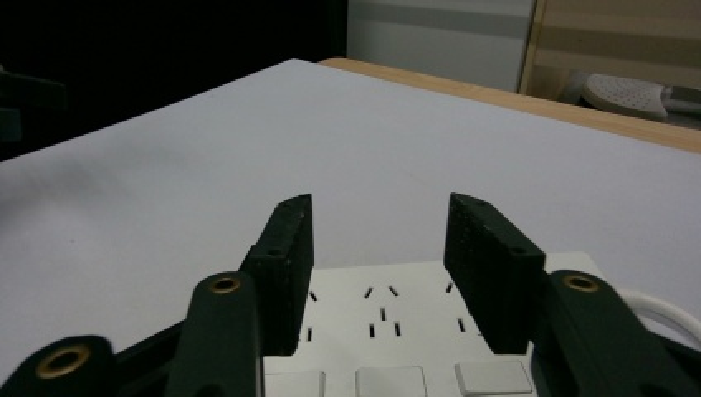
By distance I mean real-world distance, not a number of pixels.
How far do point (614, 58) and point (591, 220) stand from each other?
4.009ft

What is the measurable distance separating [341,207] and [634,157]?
0.262 metres

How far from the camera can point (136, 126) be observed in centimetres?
46.3

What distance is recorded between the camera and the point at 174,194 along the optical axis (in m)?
0.331

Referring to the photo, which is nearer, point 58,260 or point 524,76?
point 58,260

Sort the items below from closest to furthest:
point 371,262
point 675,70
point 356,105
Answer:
point 371,262, point 356,105, point 675,70

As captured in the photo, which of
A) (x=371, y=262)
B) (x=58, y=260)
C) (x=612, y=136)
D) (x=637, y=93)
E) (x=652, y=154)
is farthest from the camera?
(x=637, y=93)

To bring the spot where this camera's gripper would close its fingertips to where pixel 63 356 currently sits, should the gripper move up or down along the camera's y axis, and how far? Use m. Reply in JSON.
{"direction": "down", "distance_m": 0.018}

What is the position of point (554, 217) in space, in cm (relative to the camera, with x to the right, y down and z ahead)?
(15.1, 1.4, 26.3)

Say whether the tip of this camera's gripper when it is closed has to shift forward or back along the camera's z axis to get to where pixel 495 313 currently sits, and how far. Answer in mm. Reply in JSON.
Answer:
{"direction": "back", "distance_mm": 33}

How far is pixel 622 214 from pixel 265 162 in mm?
304

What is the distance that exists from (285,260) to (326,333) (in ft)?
0.384

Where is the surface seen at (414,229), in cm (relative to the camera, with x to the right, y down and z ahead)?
(4.7, 2.3, 26.6)

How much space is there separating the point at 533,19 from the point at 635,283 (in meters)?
1.317

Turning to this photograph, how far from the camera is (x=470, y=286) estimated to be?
0.299 feet

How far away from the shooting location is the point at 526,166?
1.041 ft

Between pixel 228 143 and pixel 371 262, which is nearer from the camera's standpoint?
pixel 371 262

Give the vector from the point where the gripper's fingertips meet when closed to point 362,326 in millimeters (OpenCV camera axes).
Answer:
(-2, 57, 67)

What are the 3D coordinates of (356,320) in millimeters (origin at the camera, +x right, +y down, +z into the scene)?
(3, 62, 183)

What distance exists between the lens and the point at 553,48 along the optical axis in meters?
1.251

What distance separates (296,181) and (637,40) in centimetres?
129.5

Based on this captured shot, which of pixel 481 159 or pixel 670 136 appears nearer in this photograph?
pixel 481 159

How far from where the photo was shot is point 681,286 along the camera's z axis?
0.207 m

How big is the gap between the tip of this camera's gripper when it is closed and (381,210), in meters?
0.174

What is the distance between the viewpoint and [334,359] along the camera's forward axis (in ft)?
0.547

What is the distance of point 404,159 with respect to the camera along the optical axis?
343 millimetres

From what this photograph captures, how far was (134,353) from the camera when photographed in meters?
0.063
